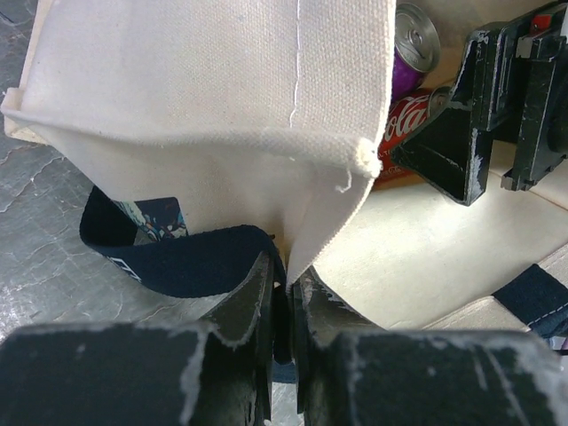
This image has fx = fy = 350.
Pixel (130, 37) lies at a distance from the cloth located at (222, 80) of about 40 millimetres.
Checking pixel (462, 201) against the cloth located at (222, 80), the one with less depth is the cloth located at (222, 80).
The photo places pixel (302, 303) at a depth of 89 millimetres.
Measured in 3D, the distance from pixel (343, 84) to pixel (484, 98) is 139 millimetres.
